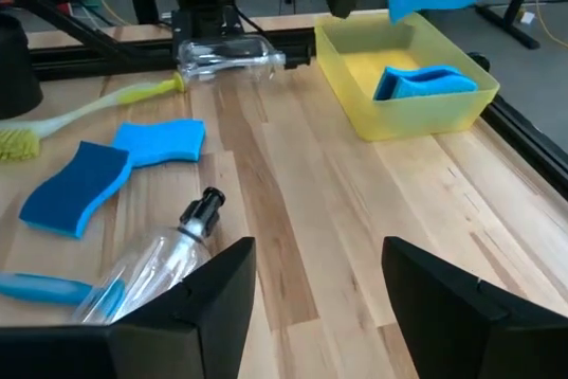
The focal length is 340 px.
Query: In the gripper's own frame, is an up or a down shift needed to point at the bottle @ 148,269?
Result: Down.
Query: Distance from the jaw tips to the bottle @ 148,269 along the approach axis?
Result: 13.9 cm forward.
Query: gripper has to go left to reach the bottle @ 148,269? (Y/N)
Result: Y
